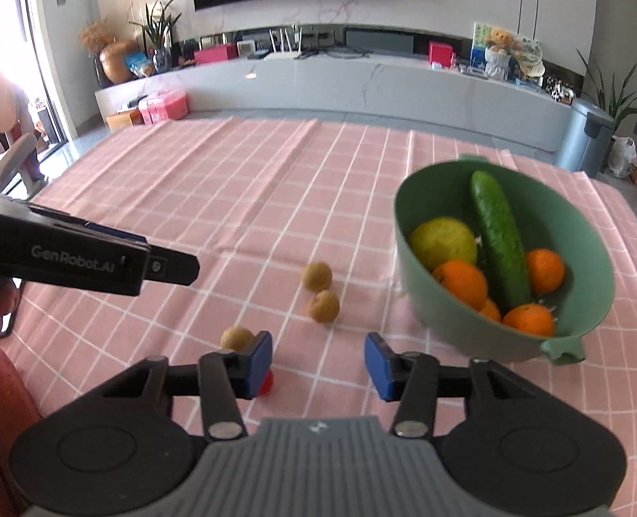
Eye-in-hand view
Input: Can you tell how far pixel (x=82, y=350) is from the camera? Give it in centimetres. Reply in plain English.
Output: Pixel (x=82, y=350) sits 23.2 cm from the camera.
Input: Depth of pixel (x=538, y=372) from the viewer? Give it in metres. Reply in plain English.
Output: In camera coordinates, pixel (x=538, y=372) has a depth of 0.202 m.
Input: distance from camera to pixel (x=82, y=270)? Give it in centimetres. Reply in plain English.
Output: Pixel (x=82, y=270) sits 9.1 cm from the camera.
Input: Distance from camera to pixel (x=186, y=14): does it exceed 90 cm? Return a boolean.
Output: true
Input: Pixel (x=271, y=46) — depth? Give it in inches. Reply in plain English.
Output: In camera coordinates, pixel (x=271, y=46) has a depth of 63.5 in.
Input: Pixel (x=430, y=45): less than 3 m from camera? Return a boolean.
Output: true
